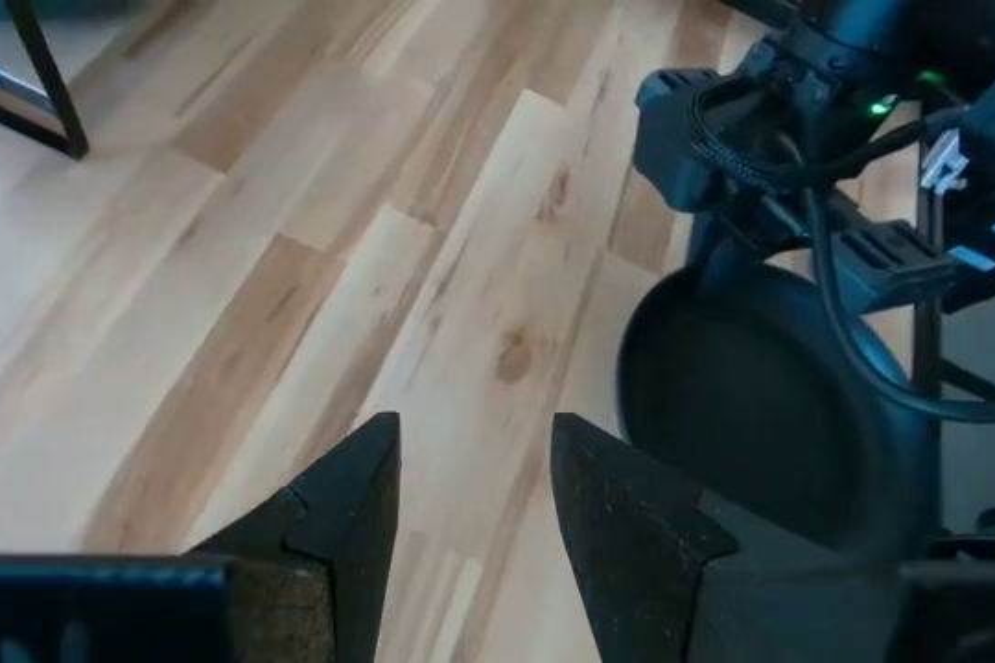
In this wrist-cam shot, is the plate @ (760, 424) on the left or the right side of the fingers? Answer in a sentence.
Pretty sure it's right.
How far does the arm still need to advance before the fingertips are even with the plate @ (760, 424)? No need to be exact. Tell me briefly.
About 22 centimetres, forward only.
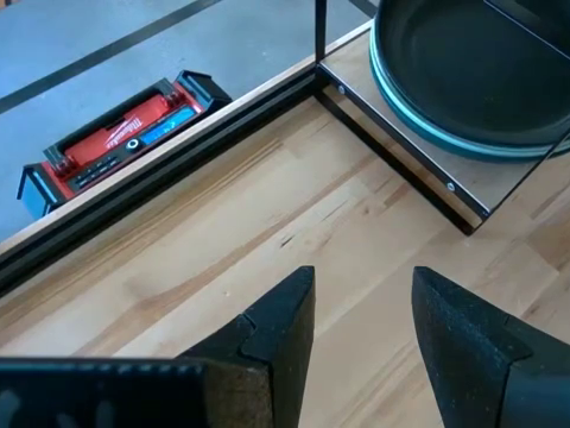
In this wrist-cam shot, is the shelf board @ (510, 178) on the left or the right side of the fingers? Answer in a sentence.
Pretty sure it's right.
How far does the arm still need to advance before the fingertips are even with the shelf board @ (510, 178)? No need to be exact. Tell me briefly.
About 19 centimetres, forward only.
